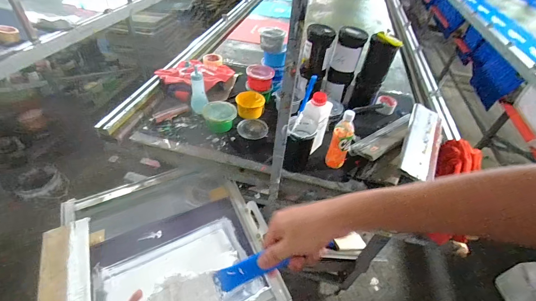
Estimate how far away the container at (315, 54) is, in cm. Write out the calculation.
Edge pixels: (317, 23), (307, 79)
True size: about 22.5 cm
Size in the image = sqrt((317 - 307)^2 + (79 - 23)^2) = 57 px
Focal length: about 270 px
Distance = focal length * true size / size in the image = 270 * 22.5 / 57 = 106.6 cm
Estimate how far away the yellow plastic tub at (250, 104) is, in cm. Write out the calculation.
Edge pixels: (235, 101), (265, 101)
True size: about 12.0 cm
Size in the image = 265 - 235 = 30 px
Distance = focal length * true size / size in the image = 270 * 12.0 / 30 = 108.0 cm
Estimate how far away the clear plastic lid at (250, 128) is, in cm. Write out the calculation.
Edge pixels: (236, 129), (268, 129)
True size: about 12.3 cm
Size in the image = 268 - 236 = 32 px
Distance = focal length * true size / size in the image = 270 * 12.3 / 32 = 103.8 cm
